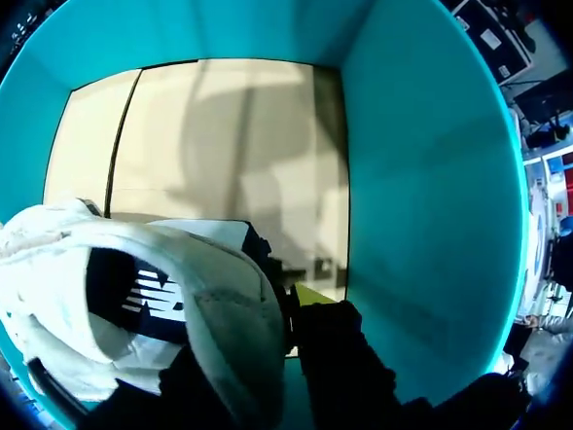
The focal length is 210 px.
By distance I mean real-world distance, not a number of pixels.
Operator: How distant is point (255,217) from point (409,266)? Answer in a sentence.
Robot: They're about 11.0 centimetres apart.
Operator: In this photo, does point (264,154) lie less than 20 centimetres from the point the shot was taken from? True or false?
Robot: True.
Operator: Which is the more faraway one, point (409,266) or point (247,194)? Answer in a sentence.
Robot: That would be point (247,194).
